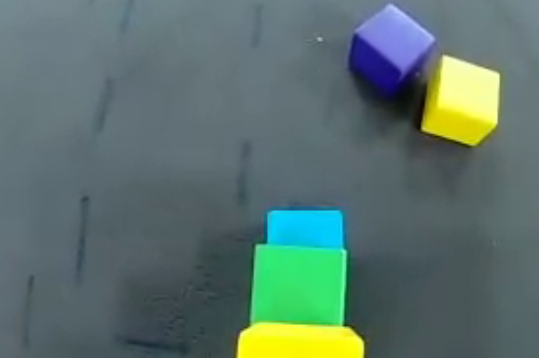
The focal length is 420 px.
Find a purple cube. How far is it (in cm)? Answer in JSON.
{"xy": [390, 46], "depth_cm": 17.8}
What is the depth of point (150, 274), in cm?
19.3
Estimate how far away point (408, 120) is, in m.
0.204
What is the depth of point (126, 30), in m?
0.216
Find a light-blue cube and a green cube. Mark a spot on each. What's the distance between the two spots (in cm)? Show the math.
Light-blue cube: pixel (290, 227), depth ≈ 16.5 cm
Green cube: pixel (299, 282), depth ≈ 13.3 cm
Difference across the image ≈ 1.8 cm
Depth difference = 16.5 - 13.3 = 3.2 cm
Straight-line distance = sqrt(difference across the image^2 + depth difference^2) = sqrt(1.8^2 + 3.2^2) = 3.7 cm
